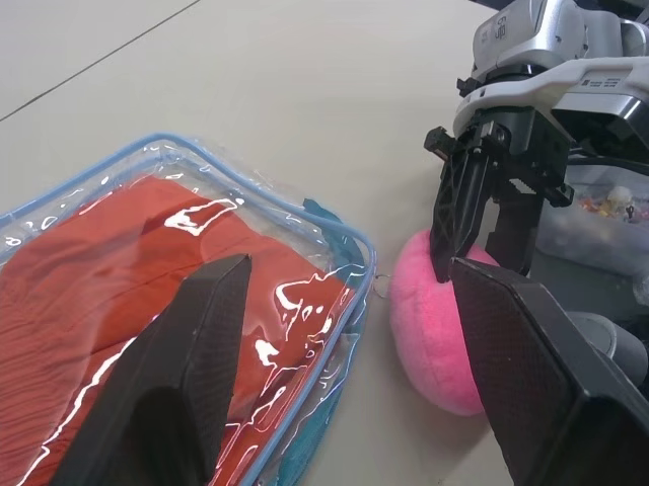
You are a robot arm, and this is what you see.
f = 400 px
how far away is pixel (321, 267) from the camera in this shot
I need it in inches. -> 9.7 inches
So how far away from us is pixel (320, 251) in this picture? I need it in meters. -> 0.257 meters
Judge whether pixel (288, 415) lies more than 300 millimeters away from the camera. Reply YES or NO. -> NO
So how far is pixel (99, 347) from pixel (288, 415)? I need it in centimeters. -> 9.3 centimeters
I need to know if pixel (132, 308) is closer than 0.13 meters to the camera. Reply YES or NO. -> NO
